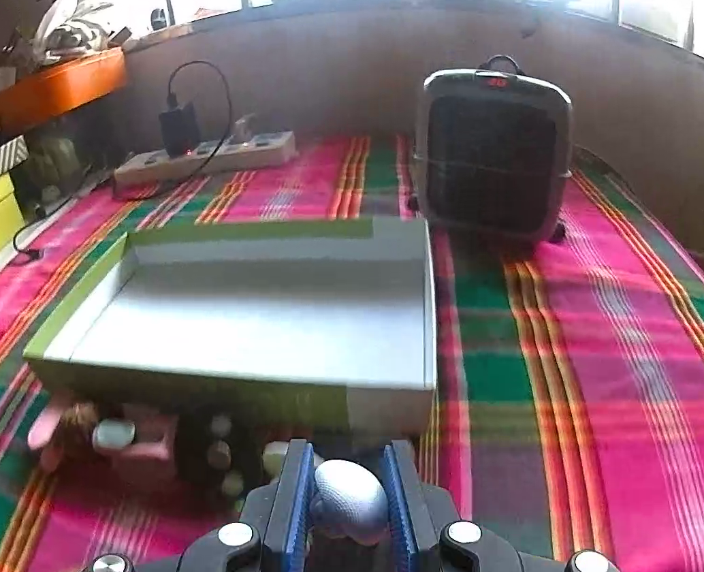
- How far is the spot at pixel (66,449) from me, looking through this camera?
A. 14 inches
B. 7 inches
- B. 7 inches
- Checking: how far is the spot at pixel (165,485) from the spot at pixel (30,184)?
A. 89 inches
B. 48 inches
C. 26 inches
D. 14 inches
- C. 26 inches
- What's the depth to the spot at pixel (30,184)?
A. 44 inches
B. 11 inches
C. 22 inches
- C. 22 inches
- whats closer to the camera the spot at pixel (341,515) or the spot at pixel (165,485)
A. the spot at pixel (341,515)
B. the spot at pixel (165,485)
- A. the spot at pixel (341,515)
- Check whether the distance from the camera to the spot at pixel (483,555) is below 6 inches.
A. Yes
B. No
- A. Yes
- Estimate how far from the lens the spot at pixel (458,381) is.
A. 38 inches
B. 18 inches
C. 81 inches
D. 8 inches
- D. 8 inches
